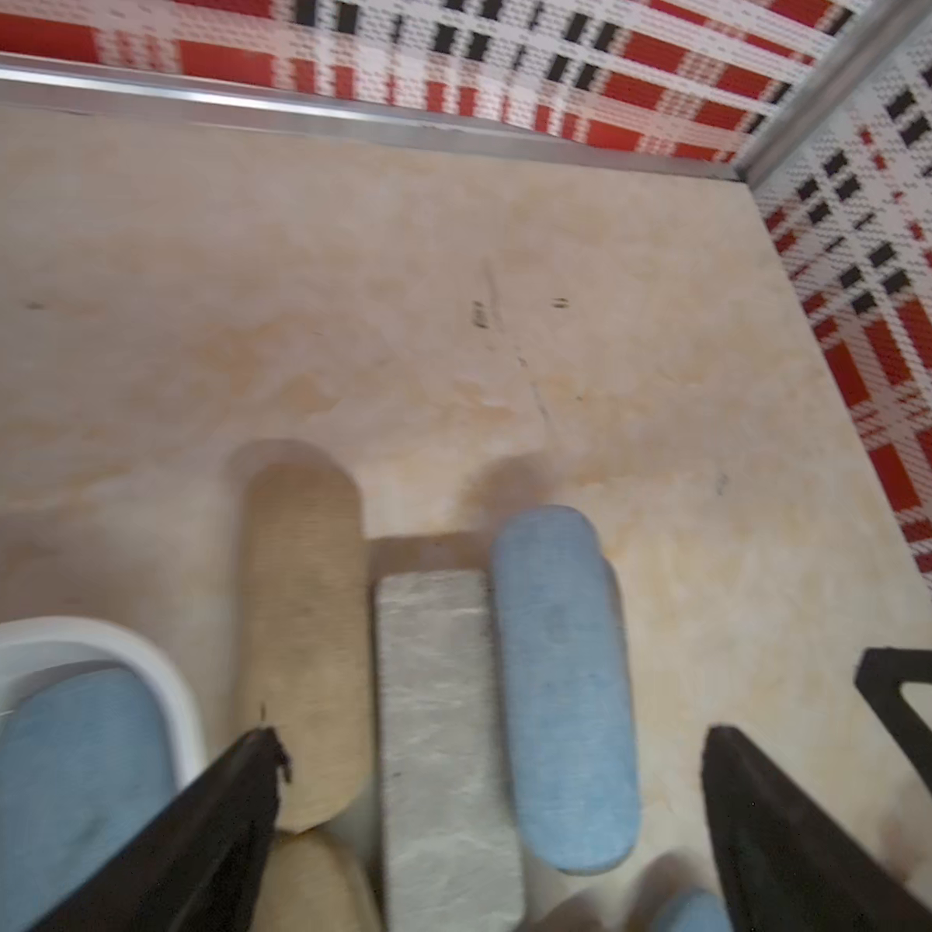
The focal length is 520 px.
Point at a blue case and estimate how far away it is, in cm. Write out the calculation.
Position in the image: (565, 668)
Edges: (504, 696), (628, 683)
Size in pixels = sqrt((628 - 504)^2 + (696 - 683)^2) = 125 px
Real size ≈ 6.2 cm
Distance from the camera = focal length * real size / size in pixels = 520 * 6.2 / 125 = 25.8 cm
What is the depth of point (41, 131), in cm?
31.2
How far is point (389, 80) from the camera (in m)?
0.446
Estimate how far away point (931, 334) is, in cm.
50.8
